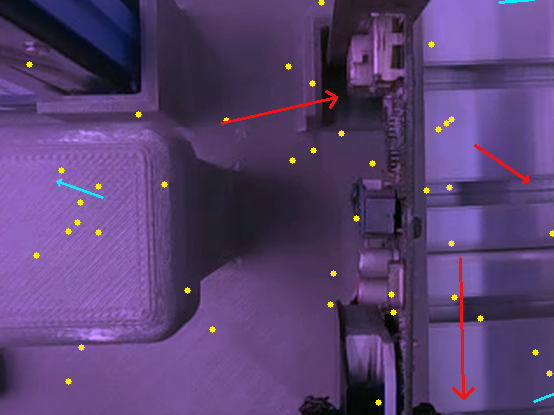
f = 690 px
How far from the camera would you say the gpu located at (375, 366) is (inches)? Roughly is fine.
Close to 5 in.
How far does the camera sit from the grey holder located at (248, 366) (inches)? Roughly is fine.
That's 9 in.
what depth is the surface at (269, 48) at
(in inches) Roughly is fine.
Depth: 9 in.
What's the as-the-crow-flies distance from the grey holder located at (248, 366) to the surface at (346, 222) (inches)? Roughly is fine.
Roughly 2 in.
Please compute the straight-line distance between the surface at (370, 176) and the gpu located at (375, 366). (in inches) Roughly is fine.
approx 4 in
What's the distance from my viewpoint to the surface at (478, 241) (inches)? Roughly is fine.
9 in.
